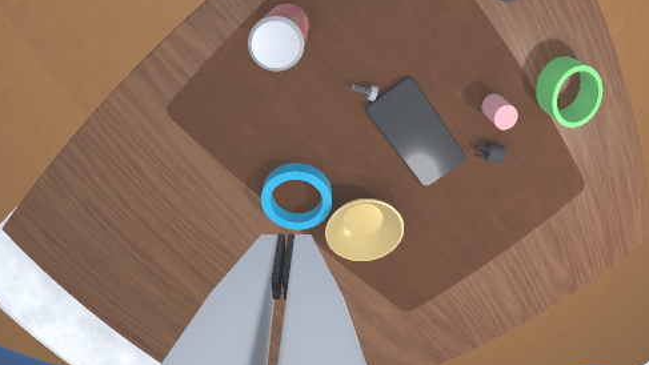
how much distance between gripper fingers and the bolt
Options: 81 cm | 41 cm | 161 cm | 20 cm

41 cm

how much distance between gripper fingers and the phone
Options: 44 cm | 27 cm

44 cm

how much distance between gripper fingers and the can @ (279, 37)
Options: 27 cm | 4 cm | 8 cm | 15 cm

27 cm

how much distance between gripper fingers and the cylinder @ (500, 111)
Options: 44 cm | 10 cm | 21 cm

44 cm

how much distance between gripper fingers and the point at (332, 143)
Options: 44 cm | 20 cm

44 cm

